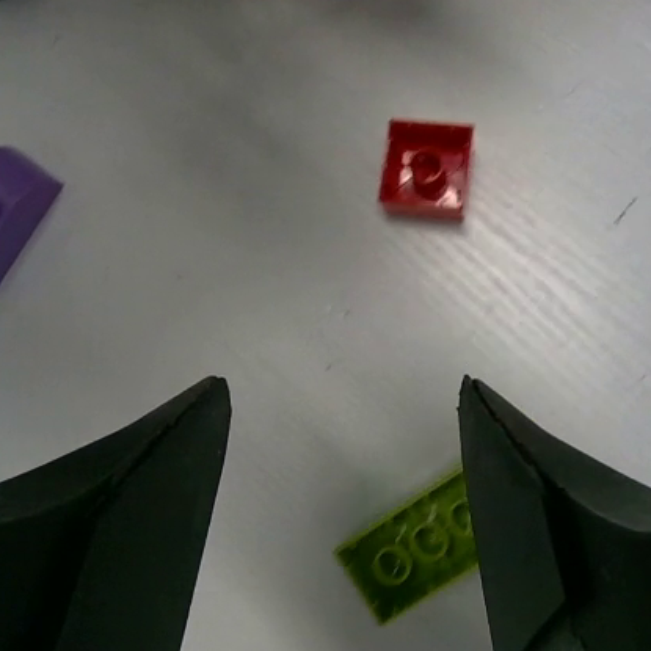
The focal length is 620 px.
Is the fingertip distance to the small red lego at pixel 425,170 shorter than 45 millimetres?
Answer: no
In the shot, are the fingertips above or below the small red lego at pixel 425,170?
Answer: below
